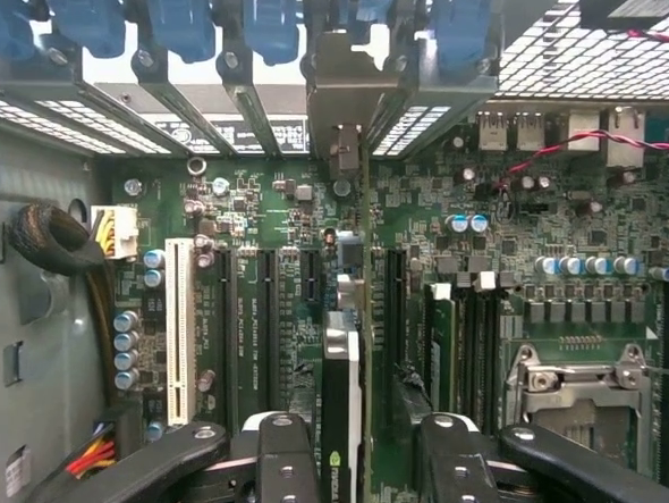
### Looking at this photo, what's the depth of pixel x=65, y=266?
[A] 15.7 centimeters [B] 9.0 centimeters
A

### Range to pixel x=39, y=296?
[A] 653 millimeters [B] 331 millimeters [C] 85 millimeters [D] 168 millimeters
D

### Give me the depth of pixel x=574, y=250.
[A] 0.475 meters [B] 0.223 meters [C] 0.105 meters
B

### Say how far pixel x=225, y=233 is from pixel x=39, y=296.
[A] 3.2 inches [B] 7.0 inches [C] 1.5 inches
A

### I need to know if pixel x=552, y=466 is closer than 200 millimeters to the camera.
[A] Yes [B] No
A

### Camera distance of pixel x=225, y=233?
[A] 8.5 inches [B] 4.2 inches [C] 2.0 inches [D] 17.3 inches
A

